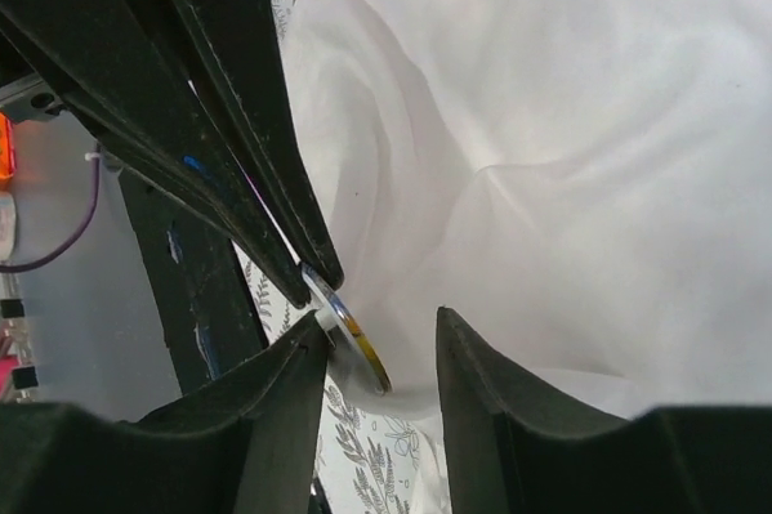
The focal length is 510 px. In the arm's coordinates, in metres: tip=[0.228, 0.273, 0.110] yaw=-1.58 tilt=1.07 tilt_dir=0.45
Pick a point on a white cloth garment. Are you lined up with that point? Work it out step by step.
White cloth garment: at (547, 126)
Spot straight below the gripper: (519, 303)
Gap right in the picture ≈ 0.014 m
Gap up in the picture ≈ 0.074 m
Picture right, in the arm's axes = (cos(yaw), sin(yaw)) = (cos(-1.58), sin(-1.58)) = (-0.009, -1.000)
Picture up, in the arm's axes = (-sin(yaw), cos(yaw)) = (1.000, -0.009)
Move = gap right * picture right + gap up * picture up = 0.014 * (-0.009, -1.000) + 0.074 * (1.000, -0.009) = (0.074, -0.015) m
New position = tip + move = (0.228, 0.273) + (0.074, -0.015) = (0.302, 0.258) m
Length of the move = sqrt(0.074^2 + (-0.015)^2) = 0.076 m
Lined up (within 0.02 m)? 0.076 >= 0.02, so no
